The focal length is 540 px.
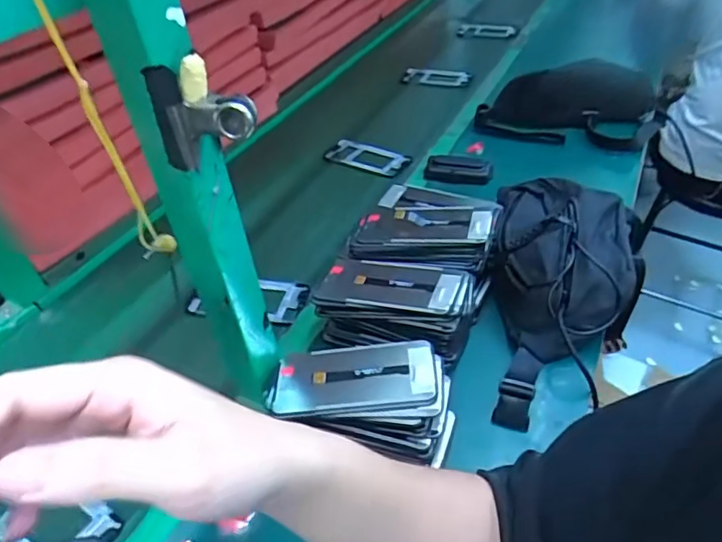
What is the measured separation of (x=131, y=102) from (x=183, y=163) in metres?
0.051

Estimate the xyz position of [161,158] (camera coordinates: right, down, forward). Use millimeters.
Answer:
(-142, -80, 387)

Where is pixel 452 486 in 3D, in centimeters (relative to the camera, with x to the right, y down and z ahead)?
(5.9, 14.1, 35.3)

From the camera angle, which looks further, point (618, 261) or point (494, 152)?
point (494, 152)

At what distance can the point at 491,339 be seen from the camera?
613mm

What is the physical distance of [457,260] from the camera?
2.087 feet

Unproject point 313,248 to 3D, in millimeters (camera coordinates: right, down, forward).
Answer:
(-80, -38, 904)

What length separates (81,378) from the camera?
0.221 meters

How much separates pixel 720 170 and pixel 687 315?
1.909 ft

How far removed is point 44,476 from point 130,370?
5.7 centimetres

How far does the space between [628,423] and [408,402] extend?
0.679 feet

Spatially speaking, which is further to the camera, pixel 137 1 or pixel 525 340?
pixel 525 340

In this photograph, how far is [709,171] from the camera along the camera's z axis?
1.234 metres

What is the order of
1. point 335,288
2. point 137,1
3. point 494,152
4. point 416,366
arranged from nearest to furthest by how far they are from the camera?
point 137,1 → point 416,366 → point 335,288 → point 494,152

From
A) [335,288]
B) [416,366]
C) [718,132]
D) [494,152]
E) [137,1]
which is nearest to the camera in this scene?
[137,1]

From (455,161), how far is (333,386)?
0.519 m

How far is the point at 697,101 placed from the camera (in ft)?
4.334

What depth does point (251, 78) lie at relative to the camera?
114.0 centimetres

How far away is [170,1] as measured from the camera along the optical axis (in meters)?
0.339

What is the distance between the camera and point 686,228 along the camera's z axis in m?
1.675

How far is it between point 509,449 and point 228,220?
34.5 cm

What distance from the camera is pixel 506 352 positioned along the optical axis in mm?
601
